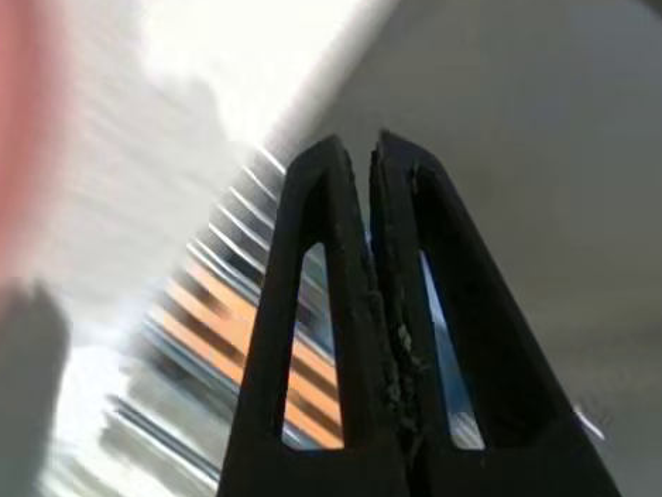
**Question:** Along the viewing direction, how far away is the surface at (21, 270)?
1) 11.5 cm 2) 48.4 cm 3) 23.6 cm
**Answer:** 3)

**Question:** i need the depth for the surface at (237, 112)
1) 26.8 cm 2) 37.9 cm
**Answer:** 1)

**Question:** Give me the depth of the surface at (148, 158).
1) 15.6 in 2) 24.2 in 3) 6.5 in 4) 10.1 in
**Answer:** 4)

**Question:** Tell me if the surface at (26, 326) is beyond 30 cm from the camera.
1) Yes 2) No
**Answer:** 2)

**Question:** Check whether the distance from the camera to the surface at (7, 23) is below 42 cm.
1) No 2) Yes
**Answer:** 2)

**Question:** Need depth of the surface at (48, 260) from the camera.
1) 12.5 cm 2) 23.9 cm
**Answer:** 2)

